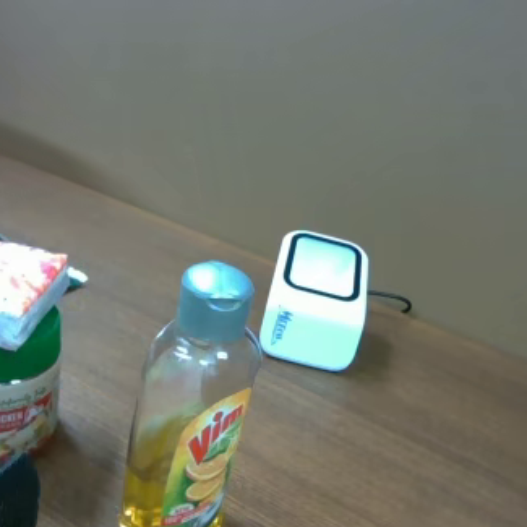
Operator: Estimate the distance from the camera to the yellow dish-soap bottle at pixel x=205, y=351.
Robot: ~22.6 centimetres
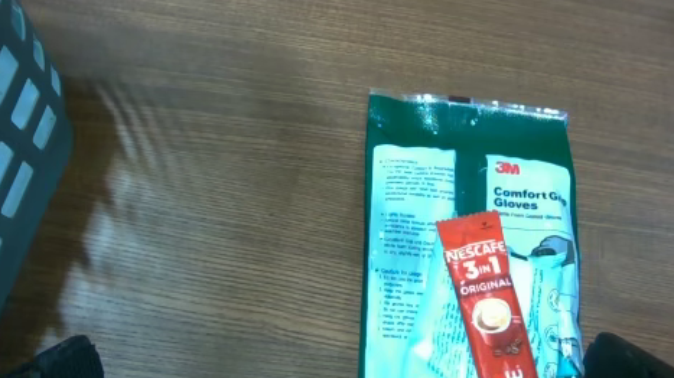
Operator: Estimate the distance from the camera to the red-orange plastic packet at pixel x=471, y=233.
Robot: ~23.8 centimetres
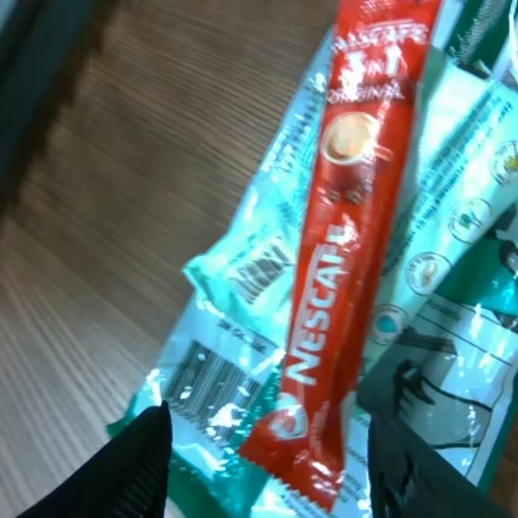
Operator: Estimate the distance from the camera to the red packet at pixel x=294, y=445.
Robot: ~13.2 centimetres
